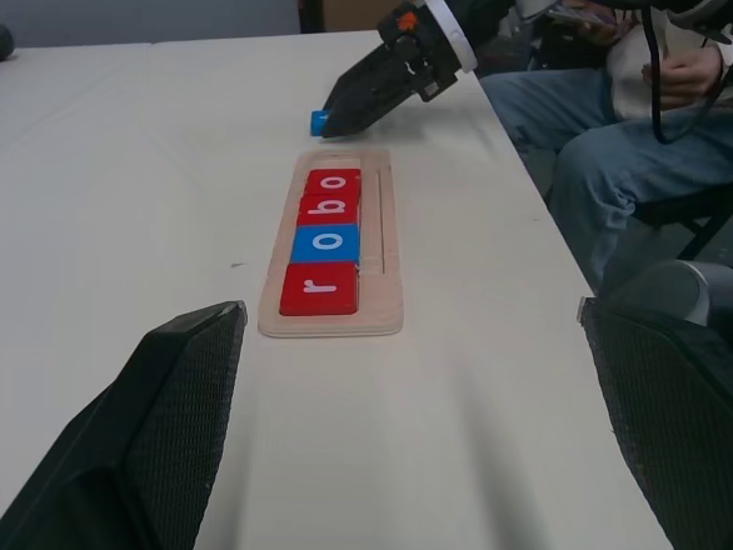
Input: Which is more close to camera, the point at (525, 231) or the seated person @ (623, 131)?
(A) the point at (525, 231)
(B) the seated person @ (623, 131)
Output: A
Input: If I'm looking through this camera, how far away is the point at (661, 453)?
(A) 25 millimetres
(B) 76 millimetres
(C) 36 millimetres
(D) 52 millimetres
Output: B
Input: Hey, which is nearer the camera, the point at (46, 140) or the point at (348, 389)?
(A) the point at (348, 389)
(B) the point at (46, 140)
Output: A
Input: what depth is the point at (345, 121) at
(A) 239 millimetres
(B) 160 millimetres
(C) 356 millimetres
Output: C
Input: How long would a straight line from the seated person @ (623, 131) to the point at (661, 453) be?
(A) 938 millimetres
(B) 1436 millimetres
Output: A
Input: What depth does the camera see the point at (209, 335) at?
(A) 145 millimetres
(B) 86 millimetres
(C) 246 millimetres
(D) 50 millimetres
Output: B
